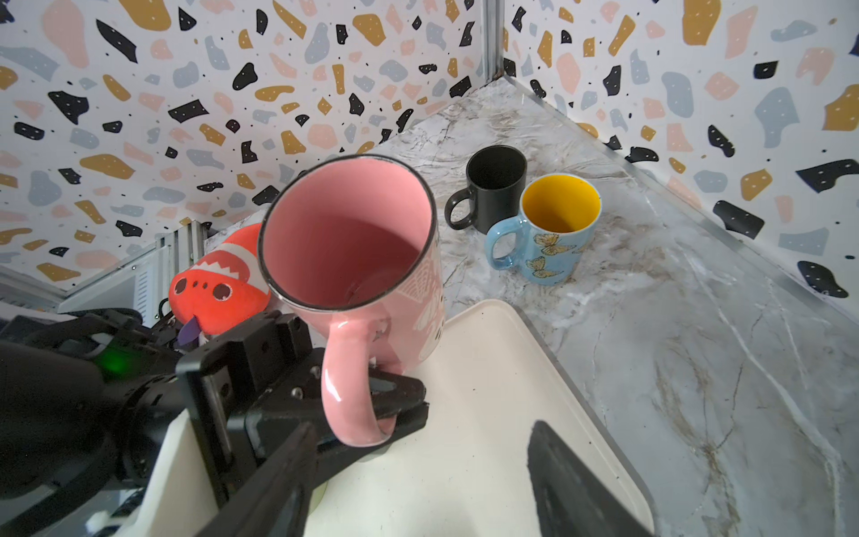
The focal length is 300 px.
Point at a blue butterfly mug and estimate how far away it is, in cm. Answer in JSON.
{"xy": [568, 215], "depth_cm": 38.1}
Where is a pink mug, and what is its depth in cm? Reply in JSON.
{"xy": [362, 191], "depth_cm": 17.7}
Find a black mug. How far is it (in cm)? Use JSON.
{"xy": [496, 166], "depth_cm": 45.1}
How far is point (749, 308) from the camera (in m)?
0.35
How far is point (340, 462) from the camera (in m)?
0.15
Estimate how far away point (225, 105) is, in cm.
53.4
